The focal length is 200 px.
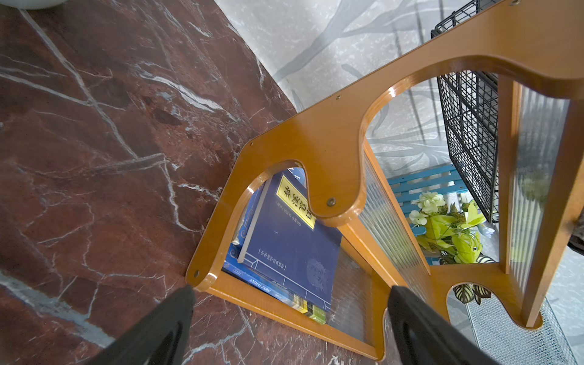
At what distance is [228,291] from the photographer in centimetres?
20.2

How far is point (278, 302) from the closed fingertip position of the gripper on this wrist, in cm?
18.4

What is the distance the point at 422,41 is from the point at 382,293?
0.539 metres

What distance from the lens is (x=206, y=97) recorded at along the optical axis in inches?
10.72

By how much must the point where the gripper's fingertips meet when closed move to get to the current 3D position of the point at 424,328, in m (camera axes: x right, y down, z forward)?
(0.046, -0.003, -0.025)

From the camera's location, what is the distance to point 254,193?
22.9 centimetres

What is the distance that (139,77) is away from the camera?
0.208m

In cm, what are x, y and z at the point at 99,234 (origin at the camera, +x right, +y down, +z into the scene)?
(-14.6, 3.8, 15.6)

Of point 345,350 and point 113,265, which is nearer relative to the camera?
point 113,265

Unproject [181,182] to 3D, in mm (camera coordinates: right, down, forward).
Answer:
(-116, 1, 217)

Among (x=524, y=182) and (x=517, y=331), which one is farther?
(x=517, y=331)

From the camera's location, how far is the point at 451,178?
22.85 inches

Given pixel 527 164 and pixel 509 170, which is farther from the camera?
pixel 509 170

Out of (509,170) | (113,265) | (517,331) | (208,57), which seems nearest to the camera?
(113,265)

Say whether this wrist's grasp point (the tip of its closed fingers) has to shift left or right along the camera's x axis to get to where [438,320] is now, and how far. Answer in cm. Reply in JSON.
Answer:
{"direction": "right", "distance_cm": 5.1}

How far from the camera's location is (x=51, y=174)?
0.144 meters

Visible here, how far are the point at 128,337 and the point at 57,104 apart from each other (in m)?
0.185

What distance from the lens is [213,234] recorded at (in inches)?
8.14

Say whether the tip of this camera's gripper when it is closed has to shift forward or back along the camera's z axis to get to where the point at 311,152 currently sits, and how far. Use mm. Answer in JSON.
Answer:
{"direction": "forward", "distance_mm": 92}

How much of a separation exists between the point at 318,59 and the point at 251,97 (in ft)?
0.571

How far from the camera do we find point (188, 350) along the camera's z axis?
185 mm

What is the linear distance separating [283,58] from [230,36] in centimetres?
12.2

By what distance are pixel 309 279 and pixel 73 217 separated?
0.249 metres

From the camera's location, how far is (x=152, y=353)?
0.069 m

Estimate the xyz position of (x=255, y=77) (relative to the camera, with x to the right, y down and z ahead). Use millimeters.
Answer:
(-64, -179, 375)

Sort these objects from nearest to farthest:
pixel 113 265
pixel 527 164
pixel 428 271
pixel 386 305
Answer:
pixel 113 265, pixel 527 164, pixel 428 271, pixel 386 305

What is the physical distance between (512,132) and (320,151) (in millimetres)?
195
